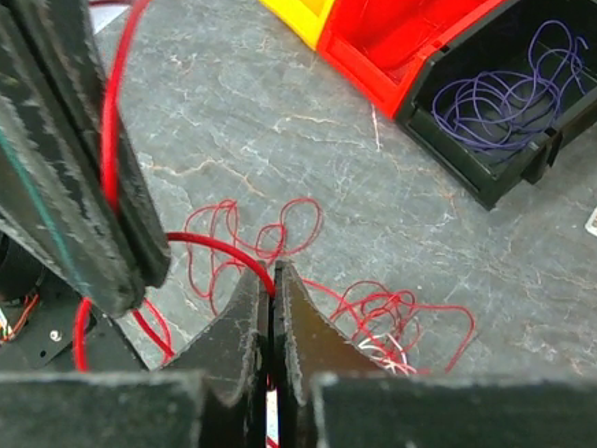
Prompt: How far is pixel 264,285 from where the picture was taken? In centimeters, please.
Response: 12.8

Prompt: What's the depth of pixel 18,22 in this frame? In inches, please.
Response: 3.0

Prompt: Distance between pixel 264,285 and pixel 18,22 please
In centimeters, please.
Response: 7.6

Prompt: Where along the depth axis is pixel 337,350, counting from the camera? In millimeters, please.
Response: 88

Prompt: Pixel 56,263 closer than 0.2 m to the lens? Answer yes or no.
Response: yes

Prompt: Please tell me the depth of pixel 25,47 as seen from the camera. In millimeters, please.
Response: 77

